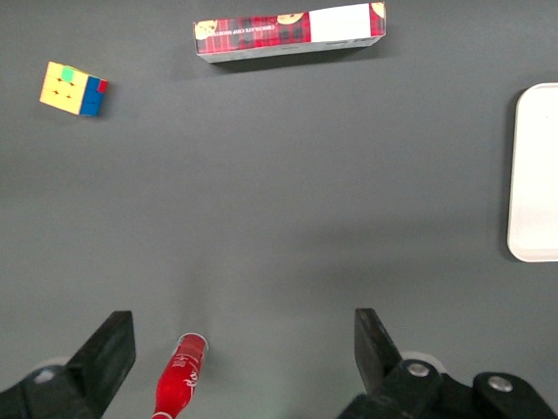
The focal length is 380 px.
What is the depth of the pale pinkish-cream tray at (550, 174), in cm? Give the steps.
True size ≈ 27.1 cm
Opposite edges: (542, 83), (542, 261)
Size in the image = 261 − 83 = 178 px
Depth = focal length × true size ÷ size in the image = 380 × 27.1 ÷ 178 = 57.9 cm
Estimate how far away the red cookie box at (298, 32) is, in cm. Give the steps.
True size ≈ 23.1 cm
Opposite edges: (195, 43), (384, 23)
Size in the image = √((384 − 195)² + (43 − 23)²) = 190 px
Depth = focal length × true size ÷ size in the image = 380 × 23.1 ÷ 190 = 46.2 cm
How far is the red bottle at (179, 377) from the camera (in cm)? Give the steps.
True size ≈ 4.7 cm
Opposite edges: (162, 372), (196, 382)
Size in the image = √((196 − 162)² + (382 − 372)²) = 35 px
Depth = focal length × true size ÷ size in the image = 380 × 4.7 ÷ 35 = 51.0 cm
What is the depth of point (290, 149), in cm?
57.0
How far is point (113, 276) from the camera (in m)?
0.613
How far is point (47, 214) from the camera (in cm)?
59.7
